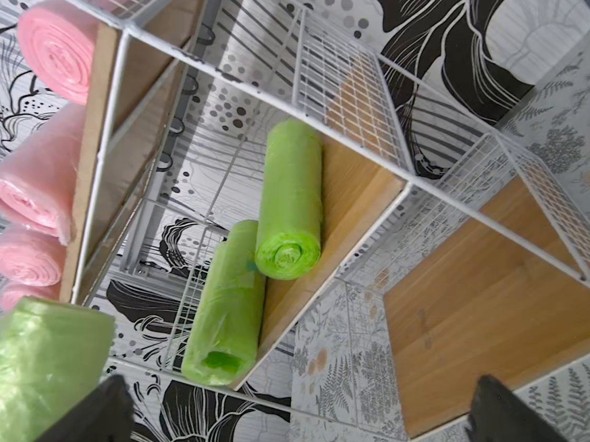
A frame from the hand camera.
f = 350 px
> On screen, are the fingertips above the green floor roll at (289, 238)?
No.
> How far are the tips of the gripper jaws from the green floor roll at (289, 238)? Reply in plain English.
That's about 144 millimetres.
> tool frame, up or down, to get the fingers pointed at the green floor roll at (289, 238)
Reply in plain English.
Go down.
